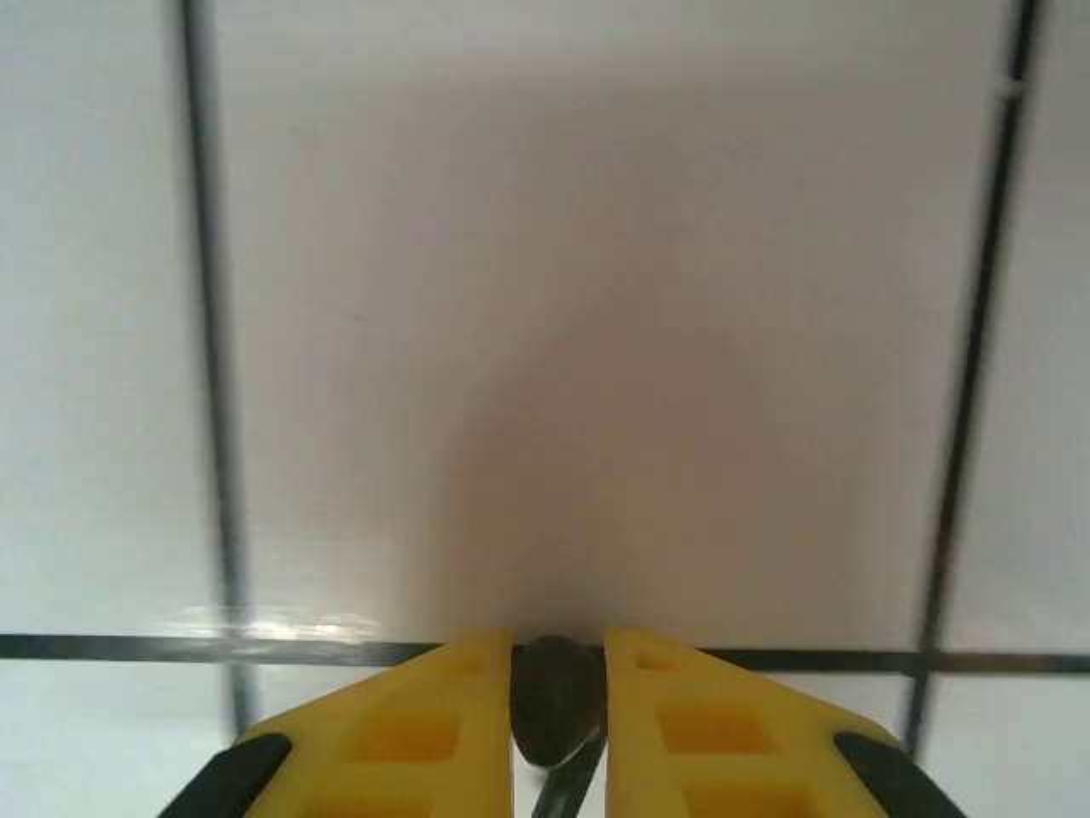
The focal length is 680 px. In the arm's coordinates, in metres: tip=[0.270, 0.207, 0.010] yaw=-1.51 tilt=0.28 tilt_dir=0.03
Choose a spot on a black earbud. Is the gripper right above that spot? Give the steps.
Black earbud: at (549, 691)
Spot straight below the gripper: (559, 664)
Offset right in the picture: about -0.002 m
Offset up in the picture: about 0.001 m
Picture right, in the arm's axes = (cos(yaw), sin(yaw)) = (cos(-1.51), sin(-1.51)) = (0.061, -0.998)
Picture up, in the arm's axes = (-sin(yaw), cos(yaw)) = (0.998, 0.061)
Move = offset right * picture right + offset up * picture up = -0.002 * (0.061, -0.998) + 0.001 * (0.998, 0.061) = (0.001, 0.002) m
Target = tip + move = (0.270, 0.207) + (0.001, 0.002) = (0.271, 0.209) m
Distance to move = sqrt(0.001^2 + 0.002^2) = 0.002 m
Lined up (within 0.02 m)? 0.002 < 0.02, so yes
